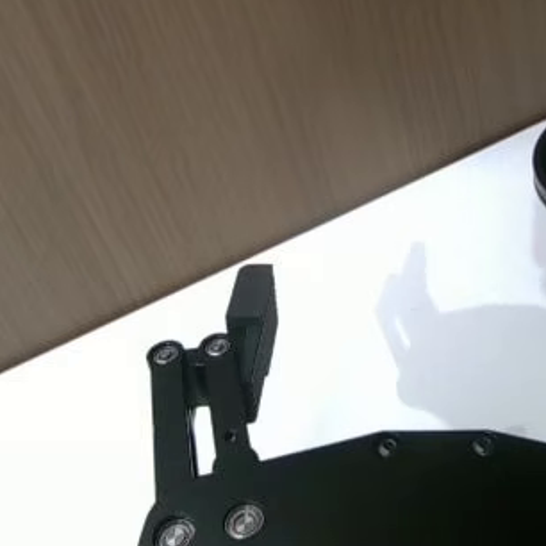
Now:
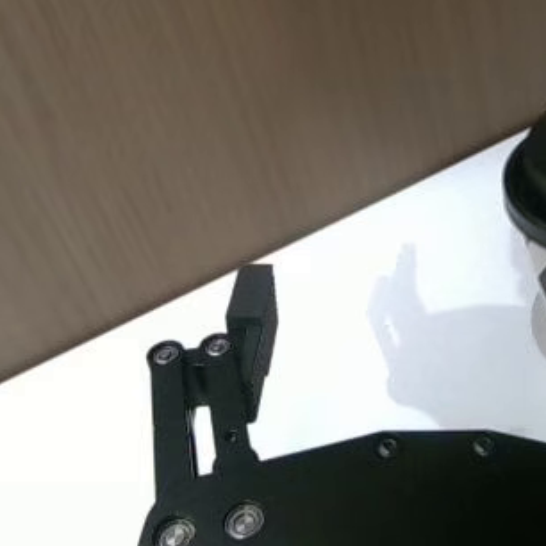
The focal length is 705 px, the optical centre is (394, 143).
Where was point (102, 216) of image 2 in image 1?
[130, 196]
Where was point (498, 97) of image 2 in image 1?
[527, 82]
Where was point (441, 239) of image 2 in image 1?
[468, 224]
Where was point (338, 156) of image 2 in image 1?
[364, 139]
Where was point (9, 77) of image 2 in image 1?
[40, 56]
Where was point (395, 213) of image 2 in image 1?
[421, 197]
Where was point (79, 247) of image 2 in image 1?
[107, 226]
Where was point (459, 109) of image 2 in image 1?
[487, 94]
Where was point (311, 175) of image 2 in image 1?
[337, 158]
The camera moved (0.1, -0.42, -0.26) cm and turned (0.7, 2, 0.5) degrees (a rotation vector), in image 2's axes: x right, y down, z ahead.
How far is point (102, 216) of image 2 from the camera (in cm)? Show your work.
Same point in image 1: (130, 196)
Lens distortion: small
Corrected for the turn = (130, 196) rotated by (-0.7, -2, -0.5) degrees = (102, 208)
Shift in y = 208 - 216 = -8 px, too small to triangulate
Estimated depth ≈ 35.8 cm
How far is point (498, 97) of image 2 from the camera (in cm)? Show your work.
Same point in image 1: (527, 82)
Lens distortion: small
Corrected for the turn = (527, 82) rotated by (-0.7, -2, -0.5) degrees = (501, 90)
Shift in y = 90 - 97 = -7 px, too small to triangulate
Estimated depth ≈ 45.4 cm
